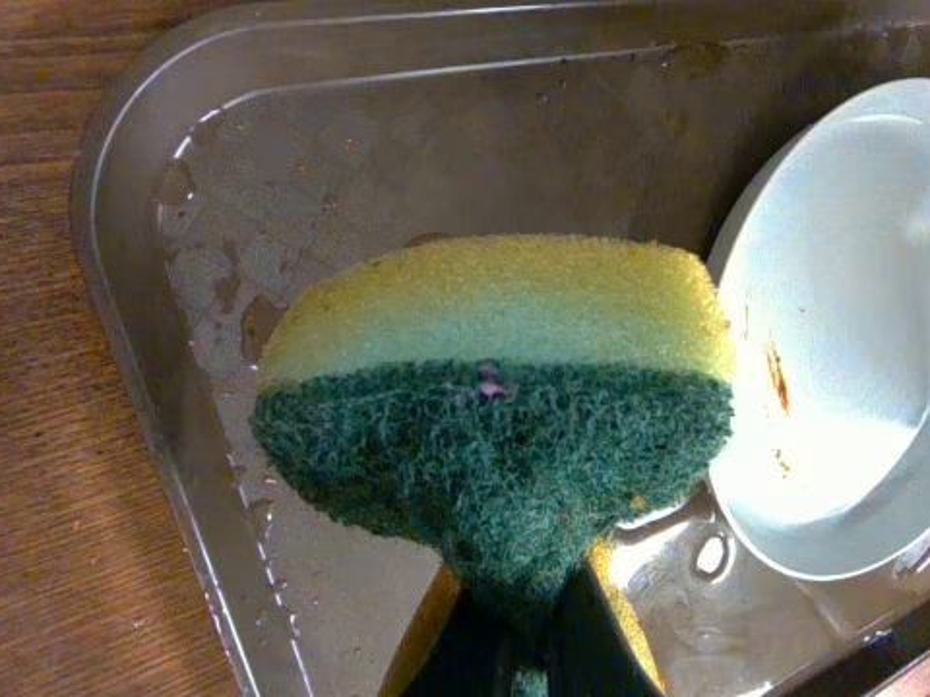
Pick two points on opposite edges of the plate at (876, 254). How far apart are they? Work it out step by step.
Physical size ≈ 19.1 cm
Edges: (874, 88), (874, 566)
Apparent size = 566 − 88 = 478 px
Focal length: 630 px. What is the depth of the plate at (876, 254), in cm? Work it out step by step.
Distance = focal length × physical size ÷ apparent size = 630 × 19.1 ÷ 478 = 25.2 cm
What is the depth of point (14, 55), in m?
0.128
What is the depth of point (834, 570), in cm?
25.6
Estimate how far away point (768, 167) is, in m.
0.209
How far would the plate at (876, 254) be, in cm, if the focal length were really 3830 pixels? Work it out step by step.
Distance = focal length × physical size ÷ apparent size = 3830 × 19.1 ÷ 478 = 153.0 cm
